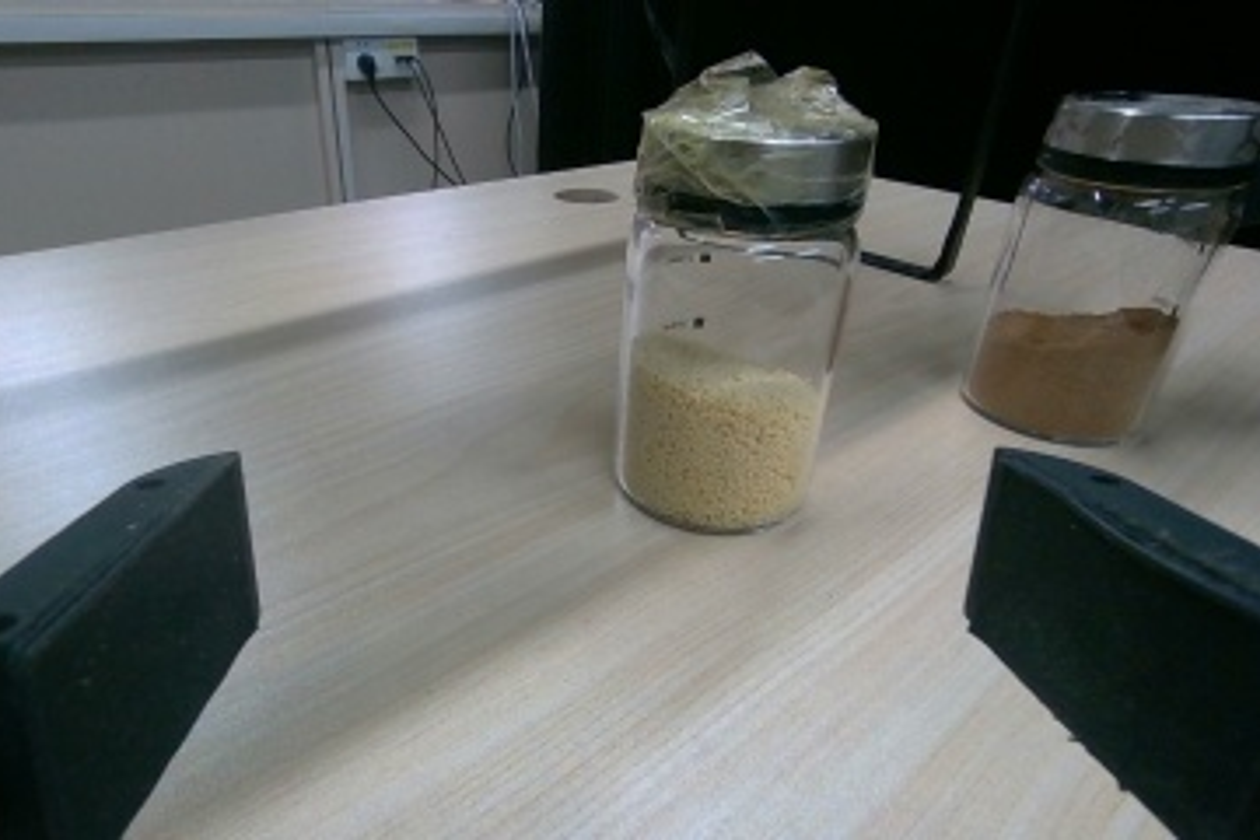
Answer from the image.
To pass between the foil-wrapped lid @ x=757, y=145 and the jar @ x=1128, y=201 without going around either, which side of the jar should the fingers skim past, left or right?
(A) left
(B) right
(A) left
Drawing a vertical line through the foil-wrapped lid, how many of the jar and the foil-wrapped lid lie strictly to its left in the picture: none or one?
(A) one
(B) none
(B) none
